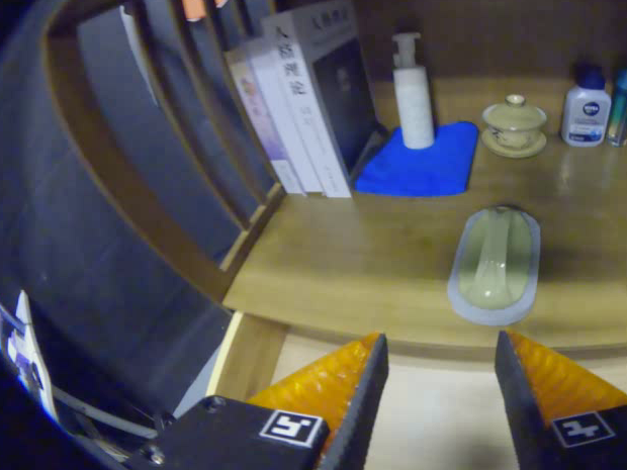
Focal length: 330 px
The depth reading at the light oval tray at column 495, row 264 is 8.3 inches.
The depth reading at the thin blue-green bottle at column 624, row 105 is 9.3 inches.
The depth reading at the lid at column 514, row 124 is 12.1 inches.
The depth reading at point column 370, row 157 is 16.8 inches.
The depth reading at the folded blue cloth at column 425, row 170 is 14.7 inches.
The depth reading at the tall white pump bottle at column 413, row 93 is 14.3 inches.
